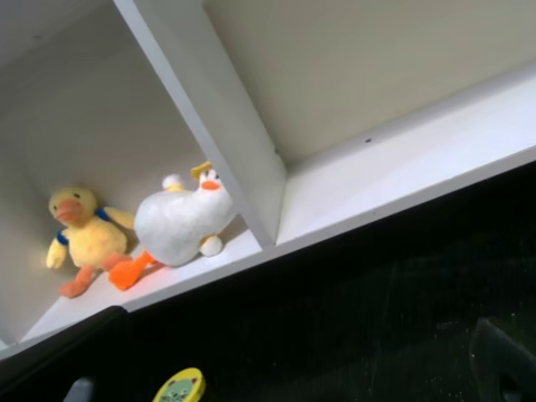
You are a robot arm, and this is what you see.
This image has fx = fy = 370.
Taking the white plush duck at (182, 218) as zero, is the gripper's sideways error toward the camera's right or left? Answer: right
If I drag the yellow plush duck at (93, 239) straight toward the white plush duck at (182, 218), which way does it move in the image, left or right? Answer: right
